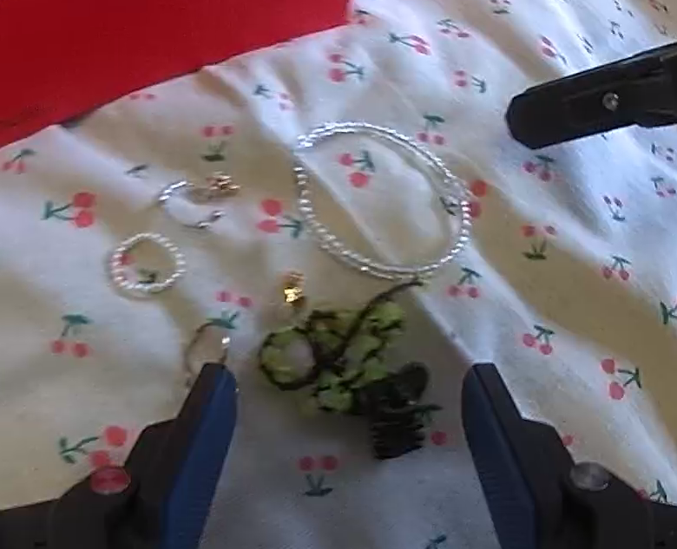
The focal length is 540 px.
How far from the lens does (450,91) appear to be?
19.9cm

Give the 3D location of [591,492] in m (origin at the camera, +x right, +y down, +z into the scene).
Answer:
(0.038, 0.034, 0.070)

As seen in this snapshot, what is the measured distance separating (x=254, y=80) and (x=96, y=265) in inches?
3.45

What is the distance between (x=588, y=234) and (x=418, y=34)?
11.1cm

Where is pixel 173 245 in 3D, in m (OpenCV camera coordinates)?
(-0.049, -0.009, 0.154)

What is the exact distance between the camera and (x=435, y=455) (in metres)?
0.139

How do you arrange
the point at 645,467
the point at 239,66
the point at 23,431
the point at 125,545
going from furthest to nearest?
the point at 239,66
the point at 645,467
the point at 23,431
the point at 125,545

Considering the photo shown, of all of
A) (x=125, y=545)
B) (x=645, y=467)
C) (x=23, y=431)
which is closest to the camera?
(x=125, y=545)

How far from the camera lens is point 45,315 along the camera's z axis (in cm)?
13.5

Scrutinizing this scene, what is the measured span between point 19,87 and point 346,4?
13.2 cm

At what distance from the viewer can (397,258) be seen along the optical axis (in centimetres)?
16.5

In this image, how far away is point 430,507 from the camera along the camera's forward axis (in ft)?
0.435

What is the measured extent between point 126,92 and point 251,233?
73mm

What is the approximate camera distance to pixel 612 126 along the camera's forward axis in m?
0.140

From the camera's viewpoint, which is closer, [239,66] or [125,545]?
[125,545]

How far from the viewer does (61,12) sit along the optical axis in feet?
0.426

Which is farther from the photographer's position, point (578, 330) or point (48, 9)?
point (578, 330)

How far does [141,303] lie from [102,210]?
0.034 meters

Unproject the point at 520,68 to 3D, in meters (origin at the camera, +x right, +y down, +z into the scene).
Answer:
(0.078, -0.088, 0.208)

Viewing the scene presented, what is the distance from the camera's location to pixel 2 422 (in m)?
0.121

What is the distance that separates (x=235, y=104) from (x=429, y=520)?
0.146 metres

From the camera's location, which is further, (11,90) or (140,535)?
(11,90)

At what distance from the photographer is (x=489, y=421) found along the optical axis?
94 mm
